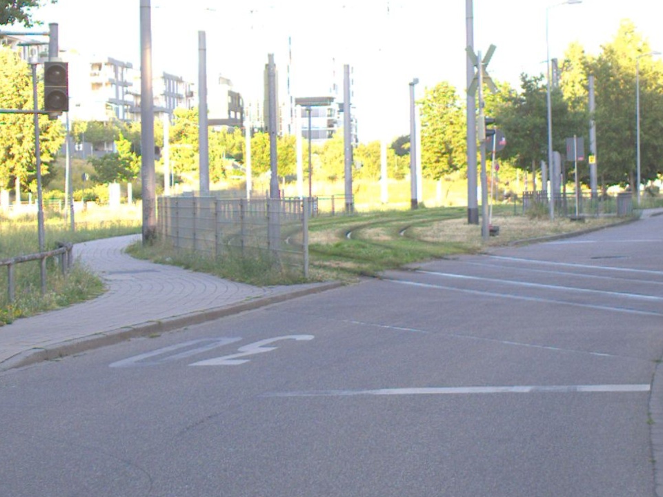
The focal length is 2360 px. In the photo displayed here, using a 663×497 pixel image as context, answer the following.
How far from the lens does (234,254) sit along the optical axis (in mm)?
44174

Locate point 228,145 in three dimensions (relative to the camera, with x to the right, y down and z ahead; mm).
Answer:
(-3267, -3262, 75092)

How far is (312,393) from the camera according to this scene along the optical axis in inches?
755

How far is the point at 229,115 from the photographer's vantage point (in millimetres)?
75039

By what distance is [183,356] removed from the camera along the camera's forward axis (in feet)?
78.4

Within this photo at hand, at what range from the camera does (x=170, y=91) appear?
5524cm

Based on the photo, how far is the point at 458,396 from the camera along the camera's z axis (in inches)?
723

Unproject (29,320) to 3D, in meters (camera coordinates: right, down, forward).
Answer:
(-3.48, 0.82, 27.15)

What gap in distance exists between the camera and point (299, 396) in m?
18.9

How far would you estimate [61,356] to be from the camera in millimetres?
22819

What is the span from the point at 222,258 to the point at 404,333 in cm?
1806

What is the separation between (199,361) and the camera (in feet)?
77.1

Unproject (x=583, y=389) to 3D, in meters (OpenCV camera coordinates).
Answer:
(1.97, 1.10, 18.71)
